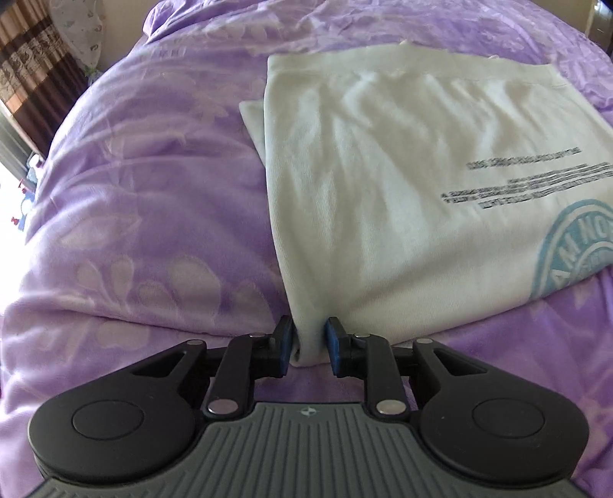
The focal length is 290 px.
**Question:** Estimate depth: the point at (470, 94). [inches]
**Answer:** 9.0

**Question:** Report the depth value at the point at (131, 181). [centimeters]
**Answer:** 17.7

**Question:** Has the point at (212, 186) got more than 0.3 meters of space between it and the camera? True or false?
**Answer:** false

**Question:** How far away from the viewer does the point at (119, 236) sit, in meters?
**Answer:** 0.143

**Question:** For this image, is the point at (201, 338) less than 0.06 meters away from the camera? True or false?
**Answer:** false

